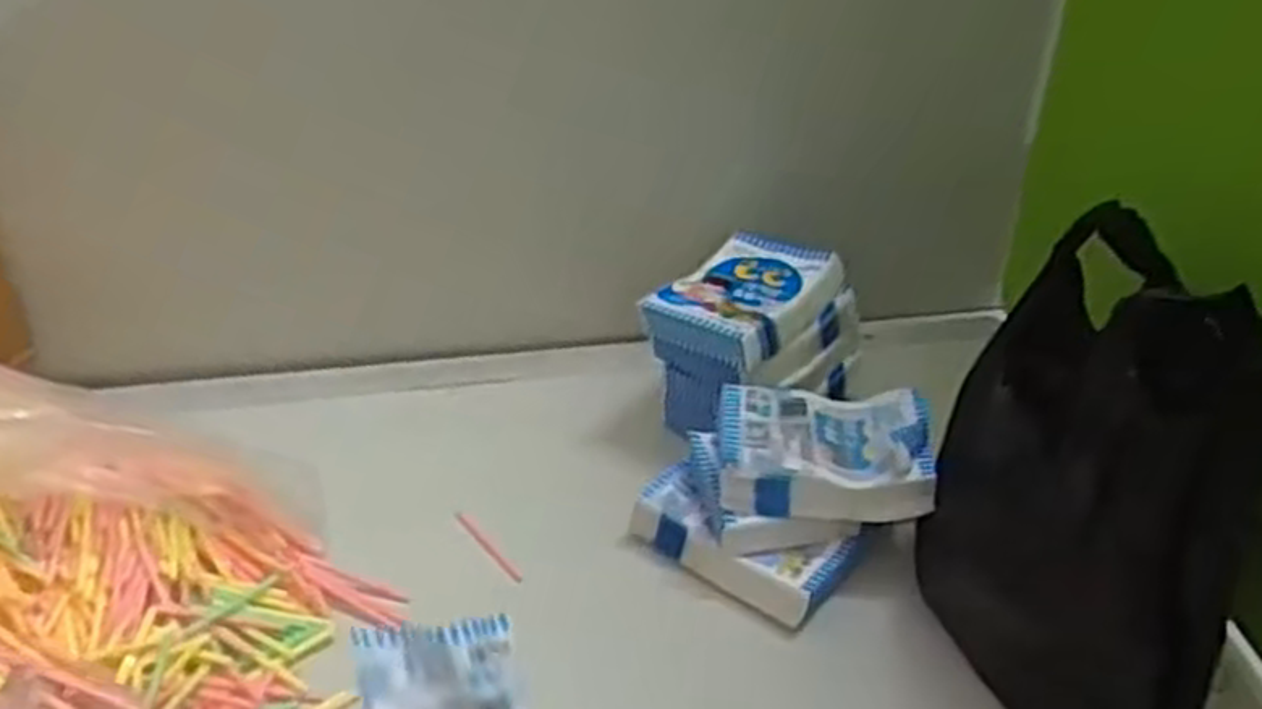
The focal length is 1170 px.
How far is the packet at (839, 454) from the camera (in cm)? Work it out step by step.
Endpoints: (719, 452), (933, 456)
True span ≈ 10.9 cm
Span in pixels = √((933 - 719)² + (456 - 452)²) = 214 px
Distance = focal length · true span / span in pixels = 1170 · 10.9 / 214 = 59.6 cm
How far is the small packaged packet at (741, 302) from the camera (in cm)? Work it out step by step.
Endpoints: (689, 351), (834, 252)
True span ≈ 10.0 cm
Span in pixels = √((834 - 689)² + (351 - 252)²) = 176 px
Distance = focal length · true span / span in pixels = 1170 · 10.0 / 176 = 66.5 cm
